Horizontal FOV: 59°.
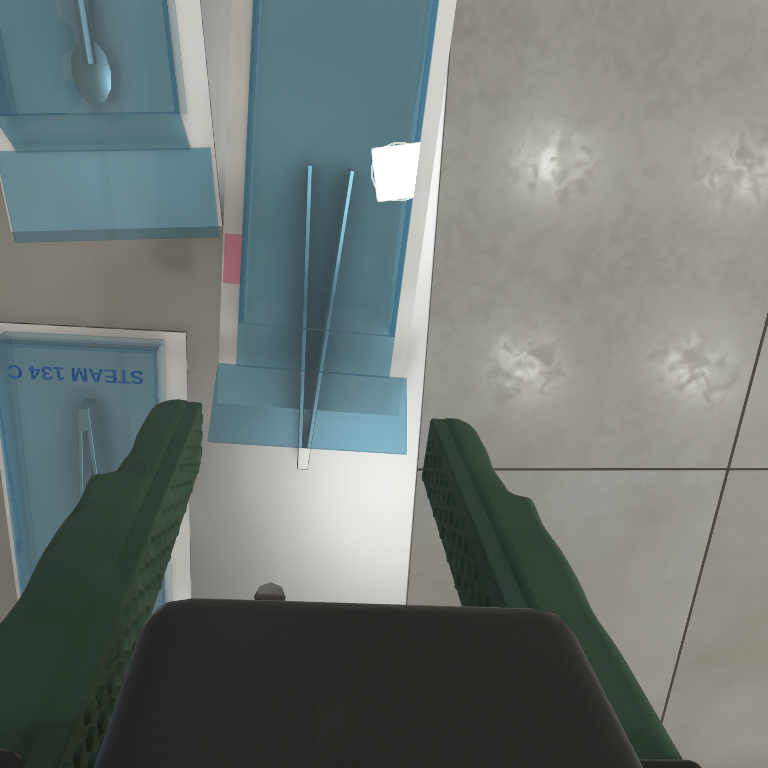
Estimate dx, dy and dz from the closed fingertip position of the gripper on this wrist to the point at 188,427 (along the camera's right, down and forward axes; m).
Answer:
(-0.026, -0.005, -0.021)

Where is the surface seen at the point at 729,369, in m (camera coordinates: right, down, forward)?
(0.615, -0.026, 1.207)

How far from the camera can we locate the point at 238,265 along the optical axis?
0.674 feet

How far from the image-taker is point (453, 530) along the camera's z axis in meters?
0.14

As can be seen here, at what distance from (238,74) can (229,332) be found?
0.07 meters

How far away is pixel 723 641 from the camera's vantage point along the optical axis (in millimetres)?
1443

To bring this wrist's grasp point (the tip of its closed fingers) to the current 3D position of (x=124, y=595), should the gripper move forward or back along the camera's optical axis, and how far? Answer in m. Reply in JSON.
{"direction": "back", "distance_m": 0.073}

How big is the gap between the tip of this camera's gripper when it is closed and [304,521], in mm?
84

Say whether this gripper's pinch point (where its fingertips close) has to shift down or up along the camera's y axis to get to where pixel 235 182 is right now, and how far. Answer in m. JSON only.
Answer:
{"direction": "up", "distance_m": 0.072}

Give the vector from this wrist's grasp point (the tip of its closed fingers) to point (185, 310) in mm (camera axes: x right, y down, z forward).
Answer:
(-45, -37, 43)

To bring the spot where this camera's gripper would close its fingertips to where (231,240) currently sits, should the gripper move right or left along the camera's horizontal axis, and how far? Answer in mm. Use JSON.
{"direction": "left", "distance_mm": 29}

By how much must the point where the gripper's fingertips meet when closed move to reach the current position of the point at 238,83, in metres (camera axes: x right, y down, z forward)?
(-0.024, -0.097, 0.020)

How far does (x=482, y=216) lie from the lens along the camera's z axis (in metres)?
1.07

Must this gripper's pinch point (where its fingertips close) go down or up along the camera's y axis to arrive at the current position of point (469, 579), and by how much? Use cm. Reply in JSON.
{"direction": "down", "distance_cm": 2.1}

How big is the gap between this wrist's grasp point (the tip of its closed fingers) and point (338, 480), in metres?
0.07

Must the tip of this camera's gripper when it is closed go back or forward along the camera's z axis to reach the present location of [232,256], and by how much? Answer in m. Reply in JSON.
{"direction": "forward", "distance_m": 0.037}

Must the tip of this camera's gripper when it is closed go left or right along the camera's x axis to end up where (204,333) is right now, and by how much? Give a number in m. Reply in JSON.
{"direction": "left", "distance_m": 0.040}

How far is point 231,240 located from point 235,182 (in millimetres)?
17

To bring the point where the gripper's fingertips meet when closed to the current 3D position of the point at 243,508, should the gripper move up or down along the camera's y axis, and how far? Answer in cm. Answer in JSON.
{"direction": "down", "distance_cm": 3.0}
